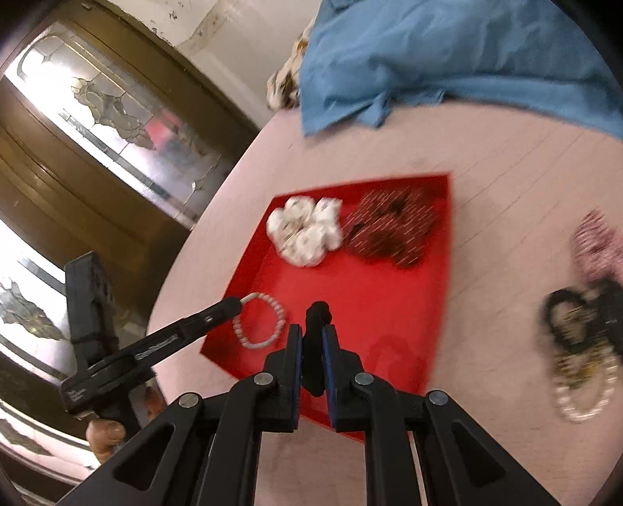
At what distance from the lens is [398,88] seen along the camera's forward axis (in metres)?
0.357

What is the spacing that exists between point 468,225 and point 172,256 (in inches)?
38.62

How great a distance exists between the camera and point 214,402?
63 mm

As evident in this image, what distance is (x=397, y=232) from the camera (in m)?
0.196

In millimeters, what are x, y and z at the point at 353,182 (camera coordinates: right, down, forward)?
(46, -77, 256)

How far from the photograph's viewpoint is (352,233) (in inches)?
9.15

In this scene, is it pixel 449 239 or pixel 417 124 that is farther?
pixel 417 124

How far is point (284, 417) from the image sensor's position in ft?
0.201

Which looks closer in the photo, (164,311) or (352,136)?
(352,136)

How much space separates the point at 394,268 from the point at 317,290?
82 millimetres

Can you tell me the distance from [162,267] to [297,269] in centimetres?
81.2

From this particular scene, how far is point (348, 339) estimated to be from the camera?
7.83 inches

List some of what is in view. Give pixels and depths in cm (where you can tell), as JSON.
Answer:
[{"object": "white scrunchie", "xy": [304, 230], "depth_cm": 26.5}, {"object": "blue cloth", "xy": [451, 55]}, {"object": "pale bead bracelet", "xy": [259, 320]}, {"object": "black-and-gold scrunchie", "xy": [580, 331]}, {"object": "pearl bracelet", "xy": [584, 403]}, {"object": "glass-panelled door", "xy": [95, 153]}]

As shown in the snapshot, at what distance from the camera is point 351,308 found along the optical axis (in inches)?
8.45

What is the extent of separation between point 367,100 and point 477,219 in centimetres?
33.8

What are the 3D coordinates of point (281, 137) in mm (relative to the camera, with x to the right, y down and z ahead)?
(-76, -297, 565)

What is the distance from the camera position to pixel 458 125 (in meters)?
0.267

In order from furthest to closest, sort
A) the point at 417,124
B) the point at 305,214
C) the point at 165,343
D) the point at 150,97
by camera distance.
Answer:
the point at 150,97
the point at 417,124
the point at 305,214
the point at 165,343
